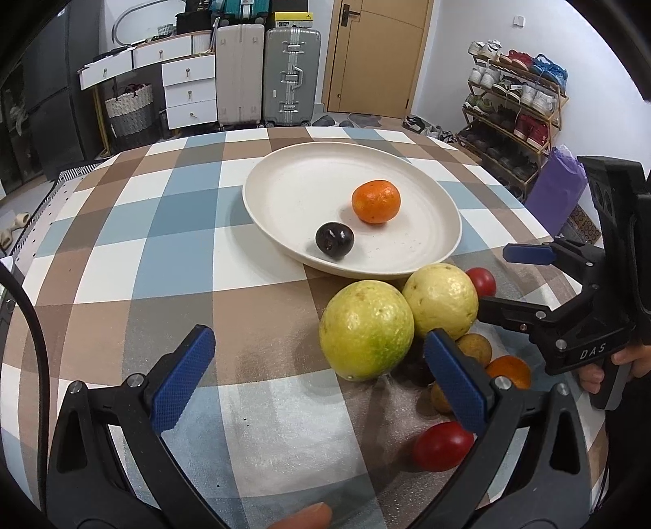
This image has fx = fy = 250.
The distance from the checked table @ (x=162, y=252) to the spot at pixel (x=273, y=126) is 158.0 centimeters.
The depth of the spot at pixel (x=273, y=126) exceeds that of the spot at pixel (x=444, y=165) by 113.7 centimeters.
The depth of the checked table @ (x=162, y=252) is 17.3 centimeters.
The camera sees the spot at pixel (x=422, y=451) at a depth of 8.4 centimeters.
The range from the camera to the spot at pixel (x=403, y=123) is 196.6 centimeters.
